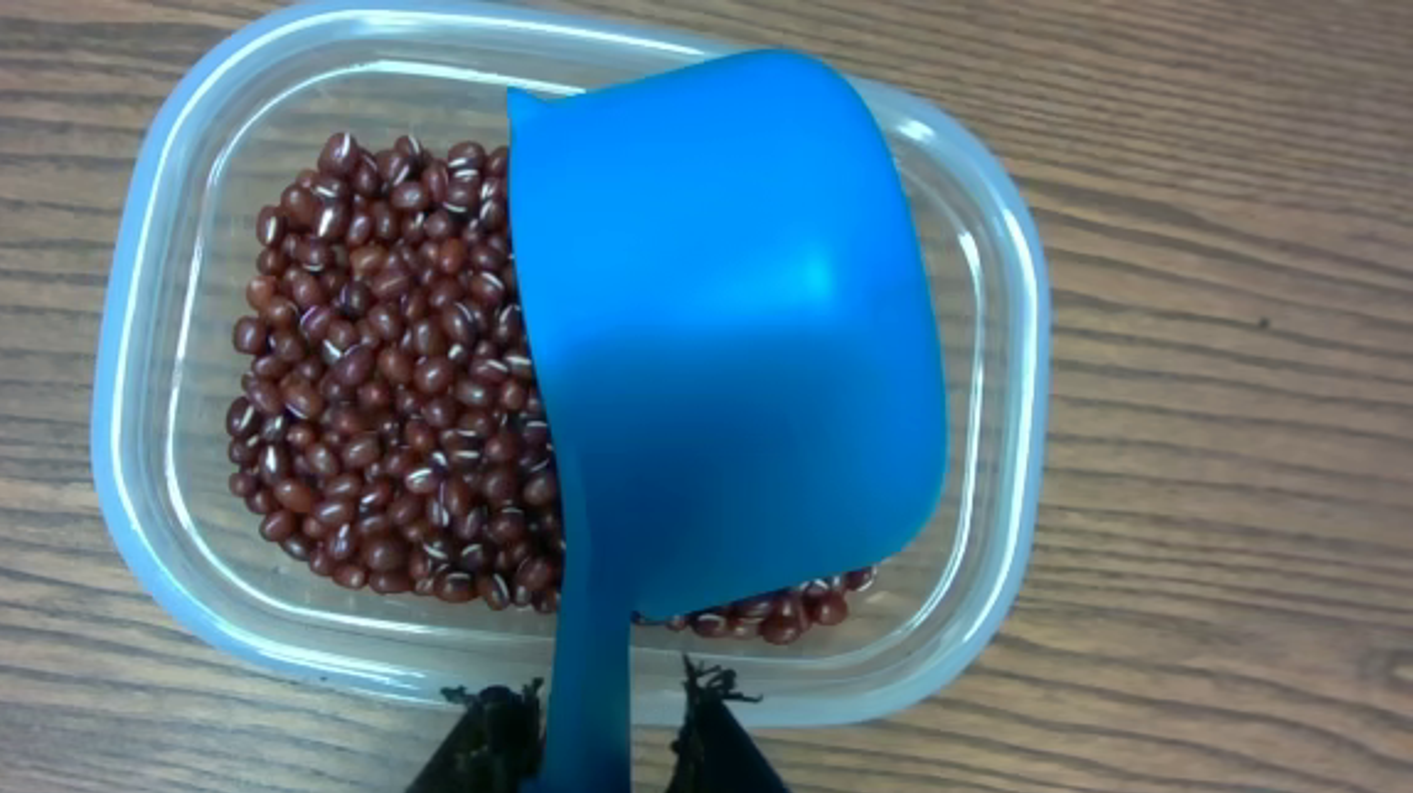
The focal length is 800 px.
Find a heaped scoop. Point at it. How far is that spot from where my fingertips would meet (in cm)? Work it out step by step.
Where the fingertips would meet: at (617, 732), depth ≈ 9.5 cm
Heaped scoop: at (727, 304), depth ≈ 9.6 cm
Ahead = object depth - fingertip depth = 9.6 - 9.5 = 0.1 cm
Right of the fingertips ≈ 1.3 cm
Down from the fingertips ≈ -5.1 cm
Straight-line distance = √(ahead² + right² + down²) = √(0.1² + 1.3² + (-5.1)²) = 5.3 cm
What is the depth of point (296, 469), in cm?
15.3
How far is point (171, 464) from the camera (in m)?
0.132
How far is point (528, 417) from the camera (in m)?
0.156
